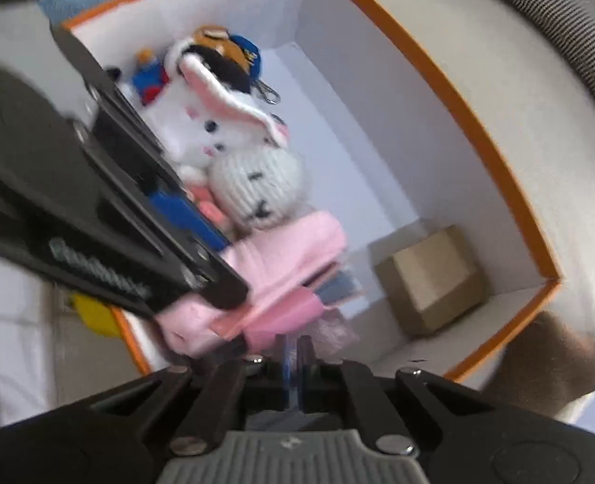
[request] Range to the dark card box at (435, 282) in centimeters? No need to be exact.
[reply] 20 centimeters.
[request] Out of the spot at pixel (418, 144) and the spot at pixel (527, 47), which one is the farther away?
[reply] The spot at pixel (527, 47).
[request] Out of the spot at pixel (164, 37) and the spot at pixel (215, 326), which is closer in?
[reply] The spot at pixel (215, 326).
